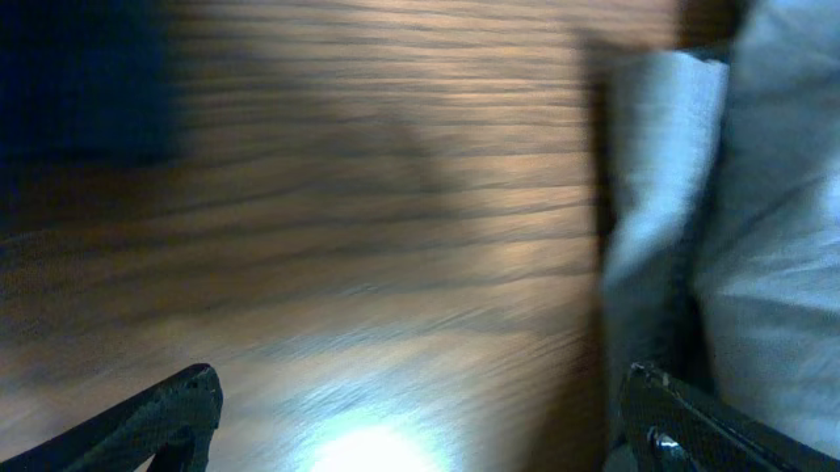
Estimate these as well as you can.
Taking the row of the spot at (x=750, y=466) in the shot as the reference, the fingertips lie above it.
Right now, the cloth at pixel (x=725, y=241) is 13.5 cm from the gripper tips.
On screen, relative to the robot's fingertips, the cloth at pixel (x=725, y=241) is higher.
